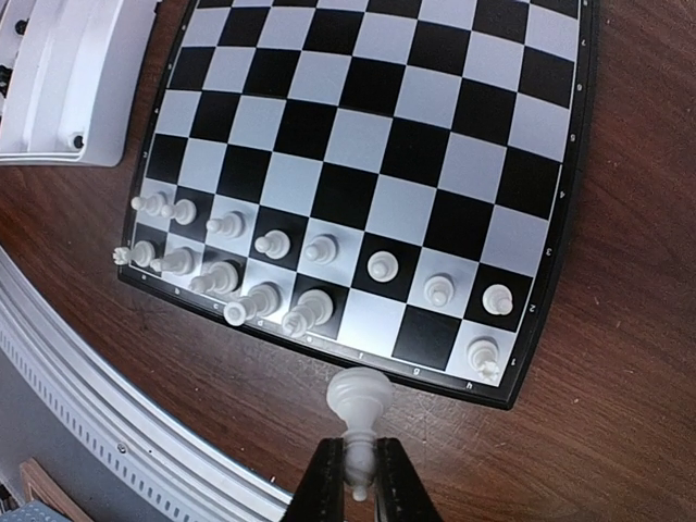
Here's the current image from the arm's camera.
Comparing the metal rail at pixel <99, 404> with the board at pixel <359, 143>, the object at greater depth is the metal rail.
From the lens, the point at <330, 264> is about 7.9 in away.
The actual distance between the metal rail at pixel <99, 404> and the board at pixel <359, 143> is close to 12.7 in.
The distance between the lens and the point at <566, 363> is 7.7 in.
